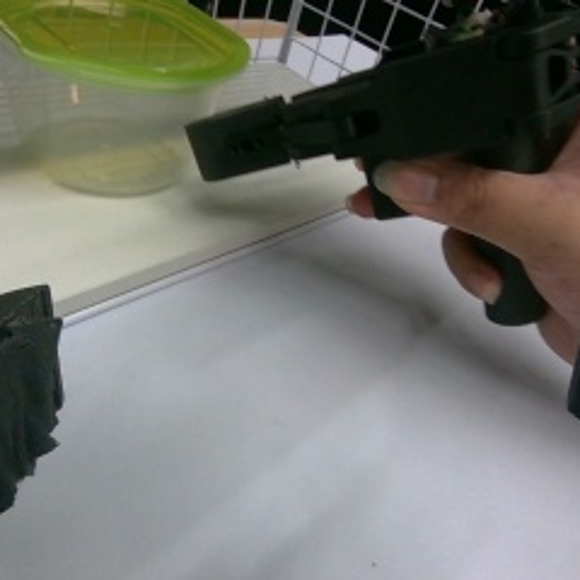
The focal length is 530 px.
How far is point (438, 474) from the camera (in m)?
0.185
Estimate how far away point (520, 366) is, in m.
0.243
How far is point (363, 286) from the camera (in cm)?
25.4
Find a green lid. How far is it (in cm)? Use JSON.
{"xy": [151, 44], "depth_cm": 23.8}
